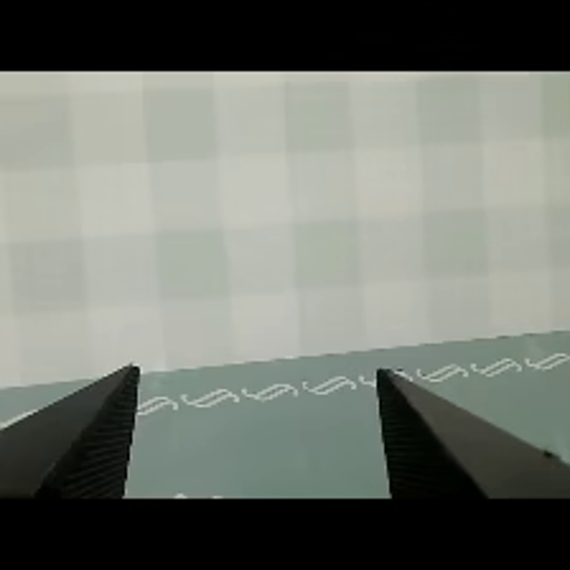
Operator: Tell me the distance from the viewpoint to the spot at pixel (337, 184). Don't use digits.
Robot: Thirty-five centimetres.
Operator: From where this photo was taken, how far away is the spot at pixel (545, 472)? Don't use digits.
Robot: Eight centimetres.
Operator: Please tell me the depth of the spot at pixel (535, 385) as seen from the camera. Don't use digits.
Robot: Thirty-seven centimetres.
